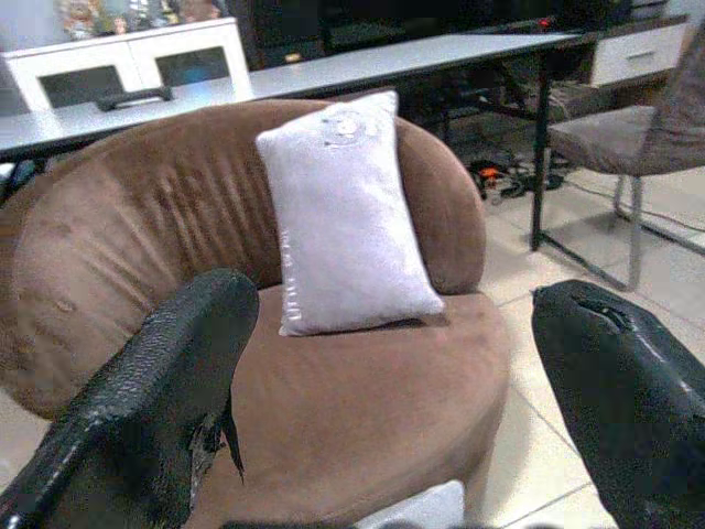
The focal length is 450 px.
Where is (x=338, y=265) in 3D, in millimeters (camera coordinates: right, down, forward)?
(-29, 3, 725)

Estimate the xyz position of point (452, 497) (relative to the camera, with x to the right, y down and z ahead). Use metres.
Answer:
(0.119, 0.291, 0.555)

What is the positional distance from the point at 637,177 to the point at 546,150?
0.330 metres

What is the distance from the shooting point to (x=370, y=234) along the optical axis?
2.390 feet

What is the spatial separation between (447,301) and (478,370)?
180 mm

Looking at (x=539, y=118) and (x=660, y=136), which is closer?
(x=660, y=136)

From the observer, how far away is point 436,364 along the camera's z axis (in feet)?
2.259

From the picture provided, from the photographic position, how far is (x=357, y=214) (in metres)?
0.733

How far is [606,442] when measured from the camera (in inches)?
2.91

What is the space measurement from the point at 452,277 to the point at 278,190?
356mm

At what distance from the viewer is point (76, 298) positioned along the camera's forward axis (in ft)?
2.329

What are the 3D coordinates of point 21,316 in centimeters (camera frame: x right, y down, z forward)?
(-48.6, 7.7, 64.8)

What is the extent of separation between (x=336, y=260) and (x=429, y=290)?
0.524 feet

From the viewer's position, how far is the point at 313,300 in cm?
73.3

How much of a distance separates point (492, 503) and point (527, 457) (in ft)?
0.434

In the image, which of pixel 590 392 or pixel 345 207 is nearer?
pixel 590 392

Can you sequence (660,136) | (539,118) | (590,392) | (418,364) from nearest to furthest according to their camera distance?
(590,392) → (418,364) → (660,136) → (539,118)

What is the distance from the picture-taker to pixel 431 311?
735 mm

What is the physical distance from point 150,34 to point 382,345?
1.353m

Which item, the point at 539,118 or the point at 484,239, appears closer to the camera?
the point at 484,239

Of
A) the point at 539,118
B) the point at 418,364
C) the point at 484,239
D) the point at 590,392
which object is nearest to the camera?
the point at 590,392

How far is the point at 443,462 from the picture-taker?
23.55 inches

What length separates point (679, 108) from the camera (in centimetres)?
107.6
